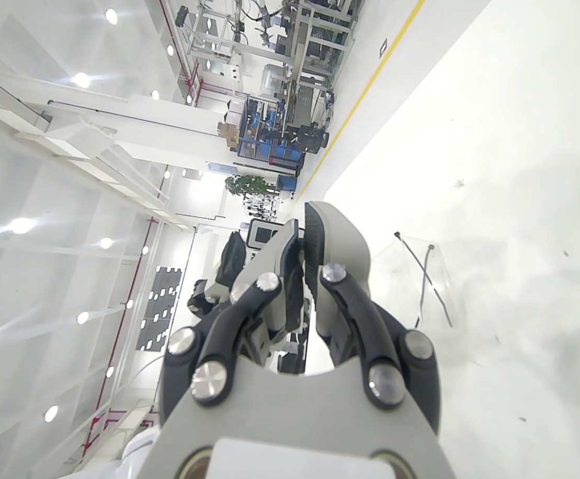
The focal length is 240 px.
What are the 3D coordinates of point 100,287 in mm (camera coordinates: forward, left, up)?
(7820, 5926, -1452)

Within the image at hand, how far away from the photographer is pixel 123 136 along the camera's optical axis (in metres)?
5.431

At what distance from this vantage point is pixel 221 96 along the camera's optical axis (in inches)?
309.07

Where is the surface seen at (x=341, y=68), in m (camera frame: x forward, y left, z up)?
(3.337, -0.803, 2.674)

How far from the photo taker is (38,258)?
651.3cm

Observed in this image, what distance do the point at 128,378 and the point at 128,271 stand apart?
3247mm

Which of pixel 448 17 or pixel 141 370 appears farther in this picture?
pixel 141 370

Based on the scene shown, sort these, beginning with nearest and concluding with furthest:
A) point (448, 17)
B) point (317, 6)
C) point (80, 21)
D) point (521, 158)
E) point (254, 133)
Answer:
point (521, 158)
point (448, 17)
point (317, 6)
point (254, 133)
point (80, 21)

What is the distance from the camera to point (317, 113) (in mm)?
4479

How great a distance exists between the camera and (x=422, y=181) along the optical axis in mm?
282

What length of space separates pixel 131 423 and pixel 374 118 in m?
10.219

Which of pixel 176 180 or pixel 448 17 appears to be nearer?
pixel 448 17

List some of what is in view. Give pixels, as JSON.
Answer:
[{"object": "shallow clear plastic tray", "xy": [398, 276]}]

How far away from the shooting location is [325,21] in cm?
303.5

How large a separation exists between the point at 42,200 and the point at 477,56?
9253 mm

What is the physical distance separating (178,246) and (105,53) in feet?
20.326

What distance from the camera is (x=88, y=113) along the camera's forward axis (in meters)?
5.364

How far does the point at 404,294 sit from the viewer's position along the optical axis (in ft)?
0.944
